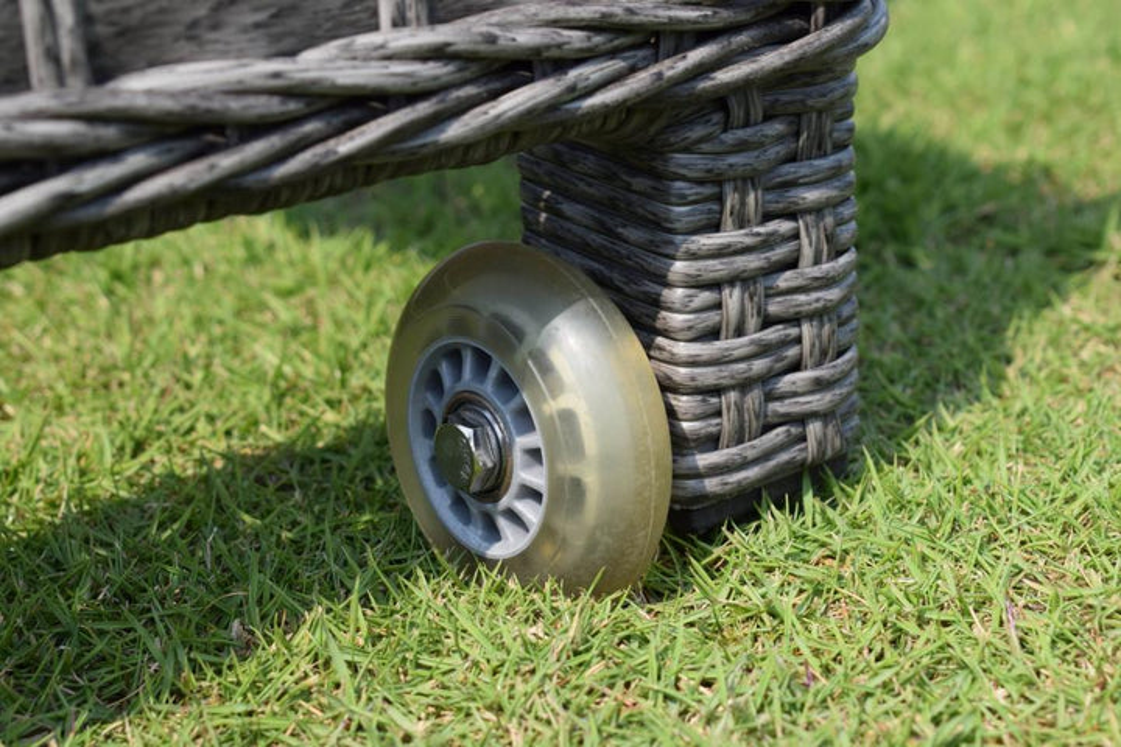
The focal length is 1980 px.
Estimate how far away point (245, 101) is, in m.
0.34
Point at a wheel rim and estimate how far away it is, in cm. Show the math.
Location: (514, 448)
Edge pixels: (446, 340), (511, 556)
Span in pixels = sqrt((511 - 446)**2 + (556 - 340)**2) = 226 px
True span ~ 4.8 cm
Depth = focal length * true span / span in pixels = 1980 * 4.8 / 226 = 42.1 cm
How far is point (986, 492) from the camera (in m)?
0.44
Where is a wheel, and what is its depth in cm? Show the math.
Location: (527, 420)
Edge pixels: (452, 256), (604, 589)
Span in pixels = sqrt((604 - 452)**2 + (589 - 256)**2) = 366 px
True span ~ 7.5 cm
Depth = focal length * true span / span in pixels = 1980 * 7.5 / 366 = 40.6 cm
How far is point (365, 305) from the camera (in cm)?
55.8
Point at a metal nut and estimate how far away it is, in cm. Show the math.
Location: (467, 456)
Edge pixels: (447, 422), (489, 489)
Span in pixels = sqrt((489 - 447)**2 + (489 - 422)**2) = 79 px
True span ~ 1.6 cm
Depth = focal length * true span / span in pixels = 1980 * 1.6 / 79 = 40.1 cm
